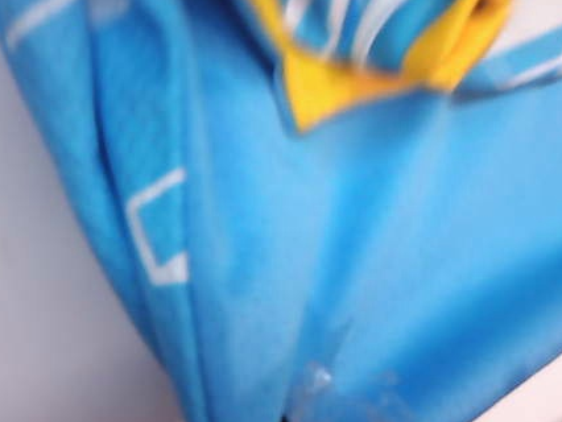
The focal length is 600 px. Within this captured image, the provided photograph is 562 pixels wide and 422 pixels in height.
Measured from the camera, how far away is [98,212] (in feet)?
0.33

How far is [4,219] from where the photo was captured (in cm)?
13.2

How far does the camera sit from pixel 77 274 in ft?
0.46

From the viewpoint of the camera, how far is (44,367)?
13.9cm

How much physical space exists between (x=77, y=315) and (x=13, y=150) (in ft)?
0.13

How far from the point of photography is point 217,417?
3.73 inches

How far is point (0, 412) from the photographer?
0.14m

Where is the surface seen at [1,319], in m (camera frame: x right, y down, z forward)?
(-0.060, 0.023, 0.134)

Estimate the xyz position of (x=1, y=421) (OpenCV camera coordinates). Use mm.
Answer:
(-61, 46, 136)

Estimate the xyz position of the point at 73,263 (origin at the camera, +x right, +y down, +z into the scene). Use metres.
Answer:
(-0.047, 0.012, 0.139)

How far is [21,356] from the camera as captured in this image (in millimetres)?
137

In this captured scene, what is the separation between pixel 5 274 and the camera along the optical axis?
0.438 ft

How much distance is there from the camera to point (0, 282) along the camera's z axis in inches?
5.25

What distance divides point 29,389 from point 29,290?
23mm
